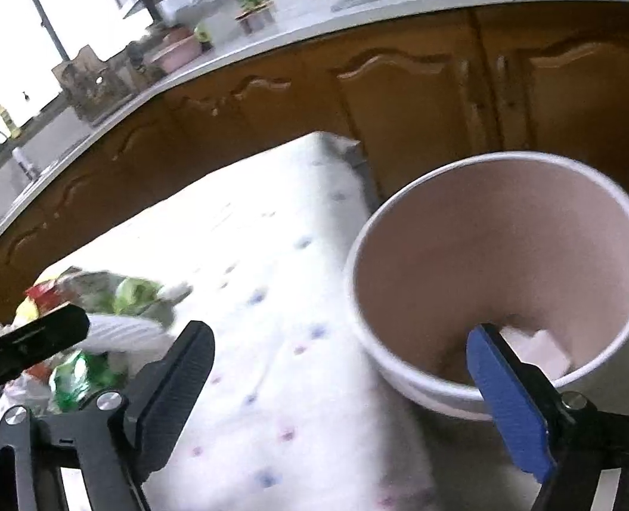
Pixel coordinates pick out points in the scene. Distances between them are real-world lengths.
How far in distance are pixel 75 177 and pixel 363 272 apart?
1418 mm

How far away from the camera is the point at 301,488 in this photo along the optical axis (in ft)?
0.56

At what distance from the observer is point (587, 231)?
8.65 inches

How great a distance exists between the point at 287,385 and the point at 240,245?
173 millimetres

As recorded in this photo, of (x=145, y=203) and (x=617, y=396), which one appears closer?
(x=617, y=396)

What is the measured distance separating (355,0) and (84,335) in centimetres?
88.9

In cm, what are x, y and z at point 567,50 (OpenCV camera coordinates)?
(40.3, -32.1, 41.6)

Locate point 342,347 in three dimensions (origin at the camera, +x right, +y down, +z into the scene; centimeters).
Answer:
(1.7, 5.8, 22.8)

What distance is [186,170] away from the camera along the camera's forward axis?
1511mm

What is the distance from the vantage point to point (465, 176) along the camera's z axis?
0.27m

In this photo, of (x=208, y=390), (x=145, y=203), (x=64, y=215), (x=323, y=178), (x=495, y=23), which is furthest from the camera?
(x=145, y=203)

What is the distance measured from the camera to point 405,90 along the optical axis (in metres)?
0.69

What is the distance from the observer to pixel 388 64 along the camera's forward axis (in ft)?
2.17

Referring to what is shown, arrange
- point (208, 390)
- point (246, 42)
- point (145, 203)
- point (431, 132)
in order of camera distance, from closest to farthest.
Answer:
point (208, 390) → point (431, 132) → point (246, 42) → point (145, 203)

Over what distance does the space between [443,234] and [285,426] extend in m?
0.20

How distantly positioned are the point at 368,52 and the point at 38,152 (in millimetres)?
1673

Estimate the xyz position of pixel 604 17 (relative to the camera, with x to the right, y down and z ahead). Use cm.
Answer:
(43.0, -34.7, 32.9)

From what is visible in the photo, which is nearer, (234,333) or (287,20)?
(234,333)

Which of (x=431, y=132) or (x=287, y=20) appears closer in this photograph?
(x=431, y=132)

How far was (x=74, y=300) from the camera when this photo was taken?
293 mm

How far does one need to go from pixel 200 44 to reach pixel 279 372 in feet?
6.46

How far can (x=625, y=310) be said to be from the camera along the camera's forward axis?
0.17 m

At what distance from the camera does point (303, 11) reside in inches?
39.10
